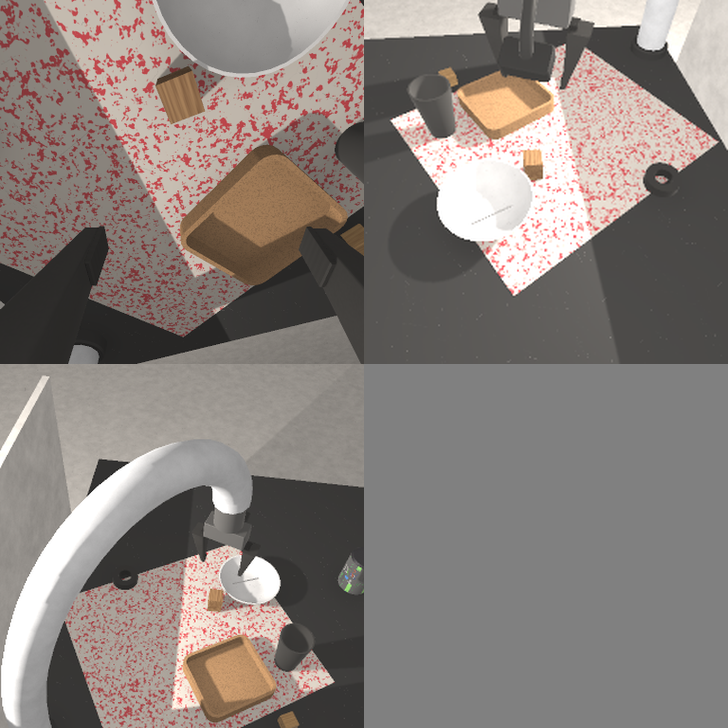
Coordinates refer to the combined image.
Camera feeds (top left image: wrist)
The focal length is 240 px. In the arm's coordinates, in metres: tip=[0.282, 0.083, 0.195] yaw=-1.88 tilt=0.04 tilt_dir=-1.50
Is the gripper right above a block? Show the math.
Block: pixel (179, 95)
Going straight down, the gripper lands at: (182, 115)
Offset right in the image ~ -0.005 m
Offset up in the image ~ 0.028 m
Image right, in the arm's axes = (cos(yaw), sin(yaw)) = (cos(-1.88), sin(-1.88)) = (-0.304, -0.953)
Image up, in the arm's axes = (-sin(yaw), cos(yaw)) = (0.953, -0.304)
Move = offset right * image right + offset up * image up = -0.005 * (-0.304, -0.953) + 0.028 * (0.953, -0.304) = (0.028, -0.004) m
New position = tip + move = (0.282, 0.083) + (0.028, -0.004) = (0.310, 0.079) m
Distance to move = sqrt(0.028**2 + (-0.004)**2) = 0.028 m
Lined up (within 0.02 m)? 0.028 >= 0.02, so no
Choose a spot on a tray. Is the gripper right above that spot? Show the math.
Tray: pixel (259, 217)
Going straight down, the gripper lands at: (182, 115)
Offset right in the image ~ 0.102 m
Offset up in the image ~ -0.134 m
Image right, in the arm's axes = (cos(yaw), sin(yaw)) = (cos(-1.88), sin(-1.88)) = (-0.304, -0.953)
Image up, in the arm's axes = (-sin(yaw), cos(yaw)) = (0.953, -0.304)
Move = offset right * image right + offset up * image up = 0.102 * (-0.304, -0.953) + (-0.134) * (0.953, -0.304) = (-0.159, -0.056) m
New position = tip + move = (0.282, 0.083) + (-0.159, -0.056) = (0.123, 0.027) m
Distance to move = sqrt((-0.159)**2 + (-0.056)**2) = 0.169 m
Lined up (within 0.02 m)? 0.169 >= 0.02, so no
